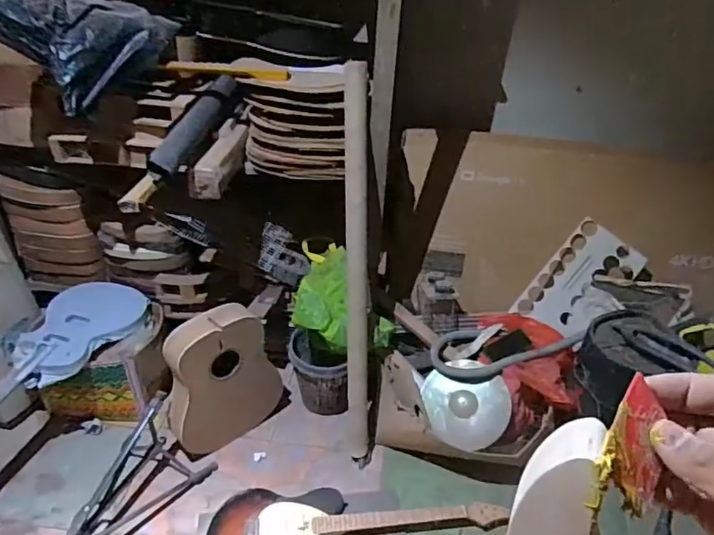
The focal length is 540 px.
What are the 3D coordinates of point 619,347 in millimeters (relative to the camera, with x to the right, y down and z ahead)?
(793, 243, 1600)

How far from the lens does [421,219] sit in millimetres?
2043

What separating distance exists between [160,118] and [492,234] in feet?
3.930

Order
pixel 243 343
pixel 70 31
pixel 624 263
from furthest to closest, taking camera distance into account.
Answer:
1. pixel 624 263
2. pixel 243 343
3. pixel 70 31

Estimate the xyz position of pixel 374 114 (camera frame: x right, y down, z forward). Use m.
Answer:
(0.054, -0.427, 1.588)

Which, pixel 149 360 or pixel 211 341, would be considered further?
pixel 149 360

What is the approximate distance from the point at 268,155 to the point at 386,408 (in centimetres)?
90.5

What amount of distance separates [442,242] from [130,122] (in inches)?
43.68

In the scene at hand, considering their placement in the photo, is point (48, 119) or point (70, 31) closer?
point (70, 31)

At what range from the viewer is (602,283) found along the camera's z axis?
192.9cm

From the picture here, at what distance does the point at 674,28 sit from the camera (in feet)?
5.901

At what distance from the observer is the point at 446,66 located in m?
1.937

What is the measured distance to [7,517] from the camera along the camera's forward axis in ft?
5.042

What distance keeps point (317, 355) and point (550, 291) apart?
0.884 m

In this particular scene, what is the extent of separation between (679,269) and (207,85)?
1752 millimetres

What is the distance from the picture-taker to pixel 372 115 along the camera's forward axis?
5.202 ft

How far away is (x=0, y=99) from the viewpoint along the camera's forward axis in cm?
169.1

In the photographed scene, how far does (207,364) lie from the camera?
1609 mm

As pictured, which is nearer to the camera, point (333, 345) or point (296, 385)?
point (333, 345)

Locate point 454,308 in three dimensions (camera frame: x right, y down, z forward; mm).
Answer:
(366, 157, 2000)

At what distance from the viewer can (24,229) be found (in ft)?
6.504

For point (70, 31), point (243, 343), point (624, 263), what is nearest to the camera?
point (70, 31)

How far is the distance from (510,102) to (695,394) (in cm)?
186.2
